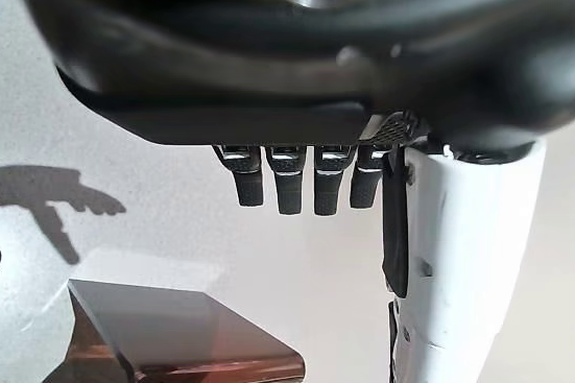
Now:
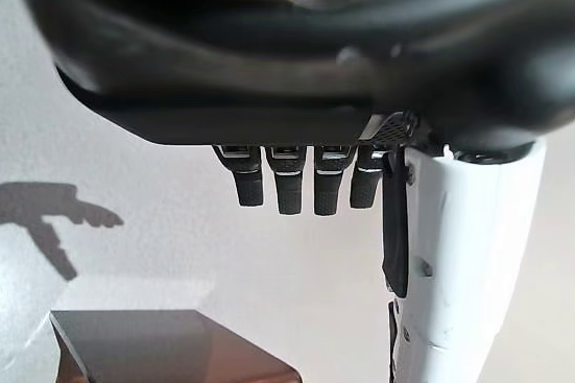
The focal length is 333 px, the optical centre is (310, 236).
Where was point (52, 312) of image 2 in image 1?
[71, 280]
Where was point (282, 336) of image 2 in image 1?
[285, 327]
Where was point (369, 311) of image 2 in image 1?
[373, 312]
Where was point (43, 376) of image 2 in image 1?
[57, 341]
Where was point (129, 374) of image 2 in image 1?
[143, 340]
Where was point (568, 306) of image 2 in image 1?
[572, 323]
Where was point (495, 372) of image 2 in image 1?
out of view
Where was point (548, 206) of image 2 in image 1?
[559, 221]
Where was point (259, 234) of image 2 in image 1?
[271, 225]
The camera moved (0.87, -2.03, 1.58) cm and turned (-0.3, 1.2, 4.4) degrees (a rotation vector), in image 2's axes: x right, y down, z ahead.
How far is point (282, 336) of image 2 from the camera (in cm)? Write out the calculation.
In image 1: (285, 327)
Lens distortion: small
Without the rotation = (285, 327) rotated by (0.3, -1.2, -4.4) degrees = (285, 327)
Parallax in y = 327 - 336 = -9 px, too small to triangulate
Estimated depth ≈ 96.5 cm
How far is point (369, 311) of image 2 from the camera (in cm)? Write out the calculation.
In image 1: (373, 312)
Lens distortion: small
Without the rotation = (373, 312) rotated by (0.3, -1.2, -4.4) degrees = (371, 305)
Parallax in y = 305 - 311 = -6 px, too small to triangulate
Estimated depth ≈ 129.0 cm
